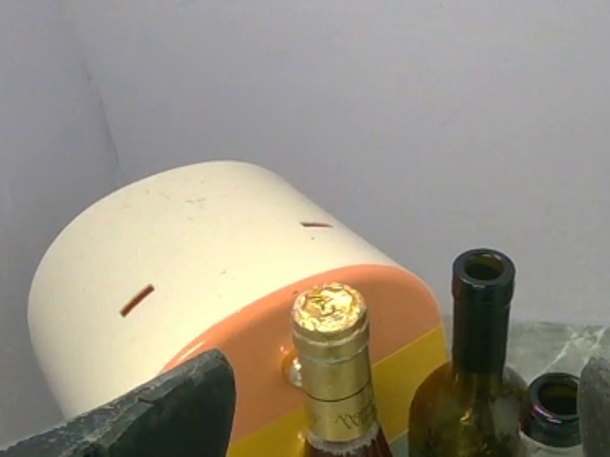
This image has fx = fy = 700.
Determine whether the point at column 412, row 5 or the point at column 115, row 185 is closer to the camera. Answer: the point at column 412, row 5
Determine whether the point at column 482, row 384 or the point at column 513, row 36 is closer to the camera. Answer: the point at column 482, row 384
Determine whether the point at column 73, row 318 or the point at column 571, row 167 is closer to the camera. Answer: the point at column 73, row 318
